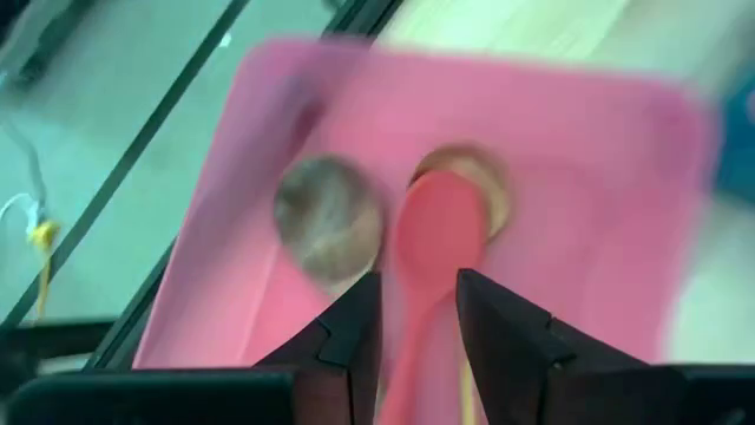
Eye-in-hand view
Prompt: find the forward offset of the pink tray at x=614, y=178 from the fingertips along the approach axis
Response: Looks like 3.2 inches.

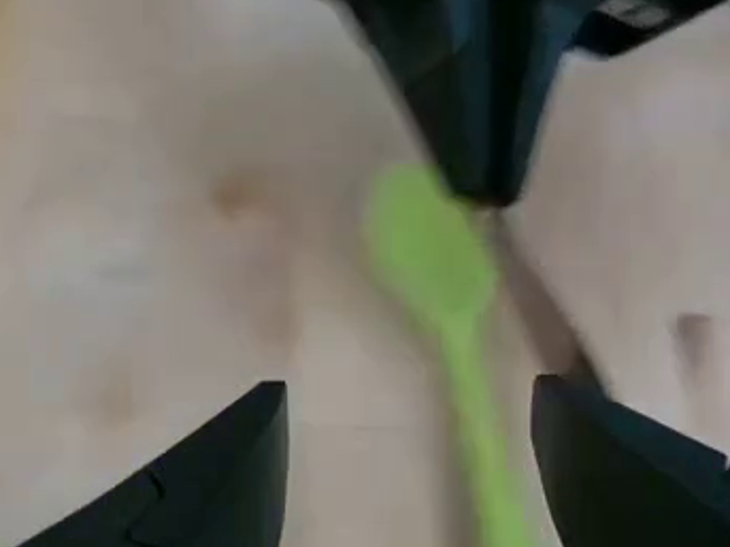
Prompt: find the forward offset of the green spatula at x=465, y=352 from the fingertips along the approach axis
Response: Looks like 4.0 inches.

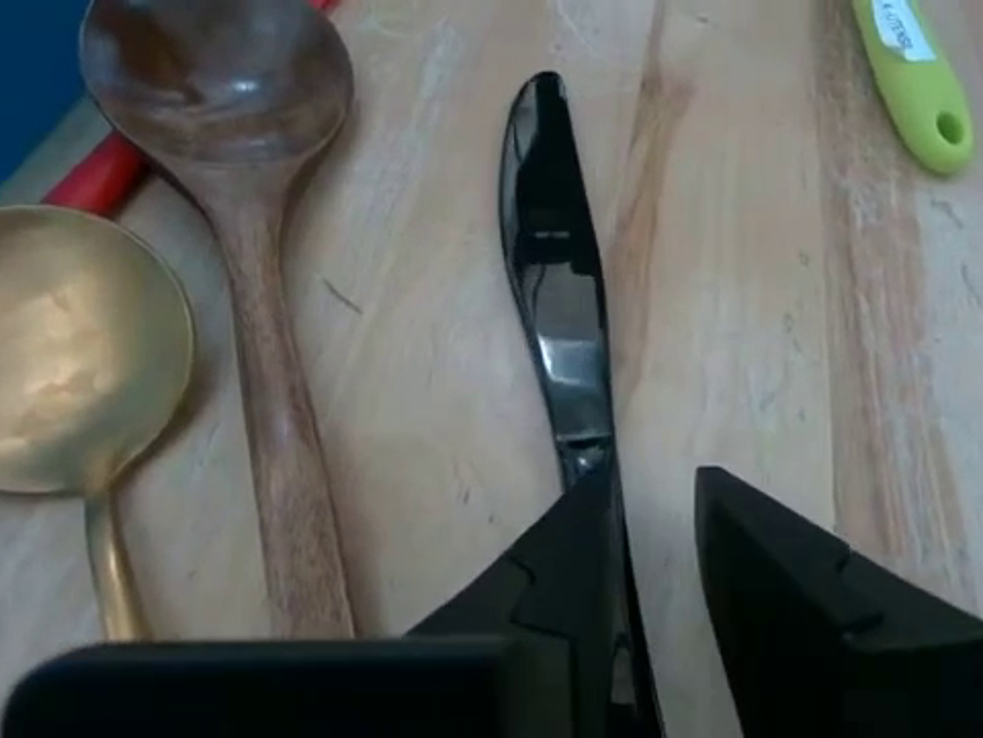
Prompt: find the forward offset of the dark steel knife at x=553, y=267 from the fingertips along the approach axis
Response: Looks like 1.2 inches.

